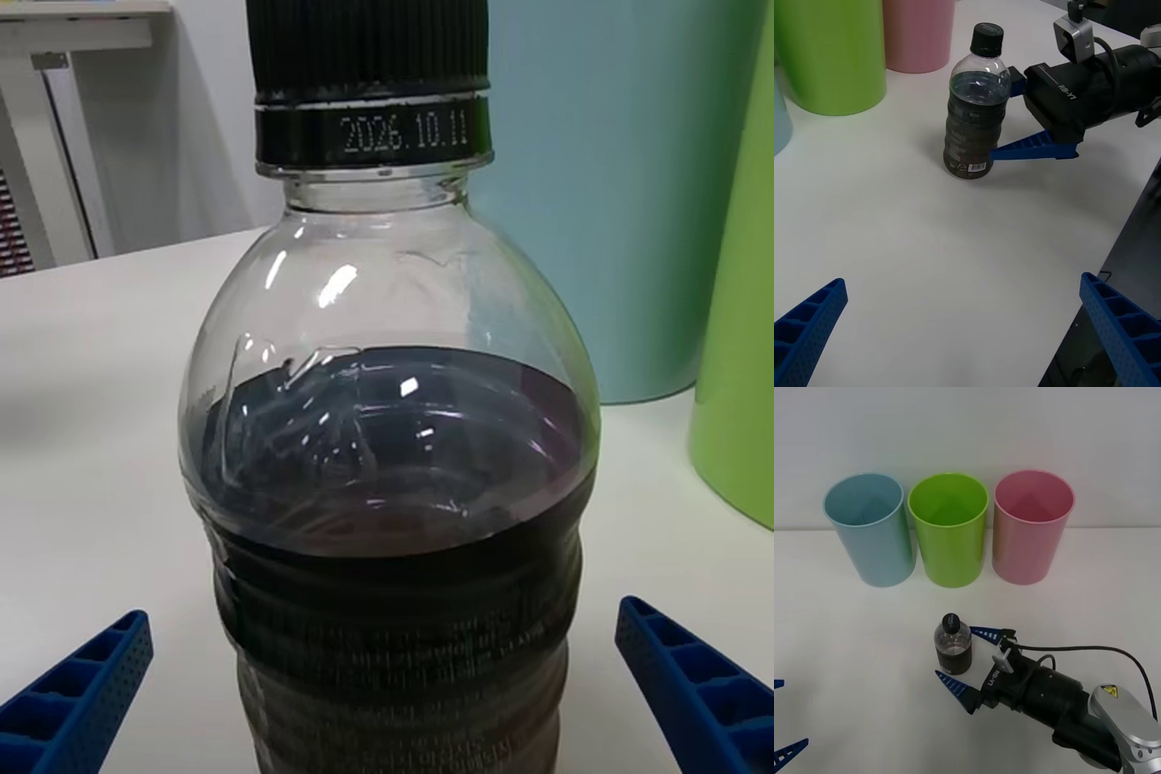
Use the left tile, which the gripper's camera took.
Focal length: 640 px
Where along the depth axis is the bottle at (389, 488), counting from the camera? Give it in cm. Number only.
=> 7.9
Where along the depth axis is the surface at (215, 121), counting from the camera? Give it in cm. Number only.
=> 122.8
Where along the depth axis is the surface at (285, 316), counting from the camera? Give it in cm. Number only.
=> 8.4
